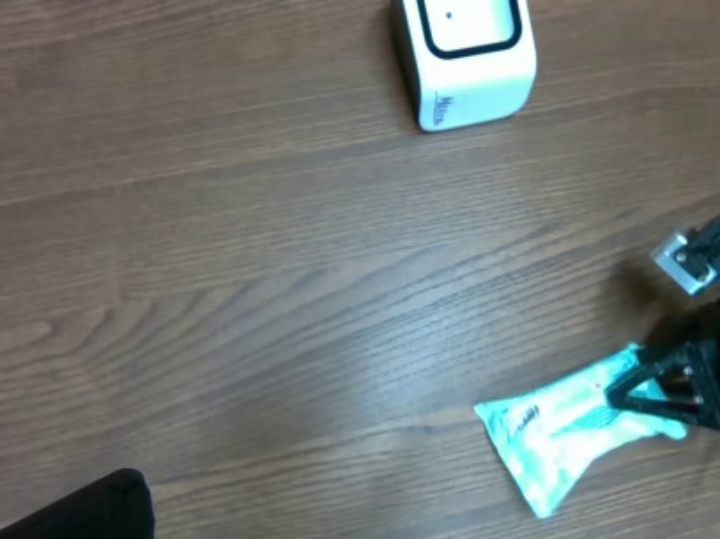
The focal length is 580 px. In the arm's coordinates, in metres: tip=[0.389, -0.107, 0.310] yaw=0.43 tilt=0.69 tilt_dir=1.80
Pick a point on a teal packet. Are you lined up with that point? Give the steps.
Teal packet: pixel (556, 428)
Going straight down, the gripper lands at: (366, 447)
Gap right in the picture ~ 0.136 m
Gap up in the picture ~ 0.014 m
Picture right, in the arm's axes = (cos(yaw), sin(yaw)) = (cos(0.43), sin(0.43)) = (0.909, 0.417)
Picture up, in the arm's axes = (-sin(yaw), cos(yaw)) = (-0.417, 0.909)
Move = gap right * picture right + gap up * picture up = 0.136 * (0.909, 0.417) + 0.014 * (-0.417, 0.909) = (0.118, 0.069) m
Goal = tip + move = (0.389, -0.107) + (0.118, 0.069) = (0.507, -0.038) m
Distance to move = sqrt(0.118**2 + 0.069**2) = 0.137 m
Lined up (within 0.02 m)? 0.137 >= 0.02, so no
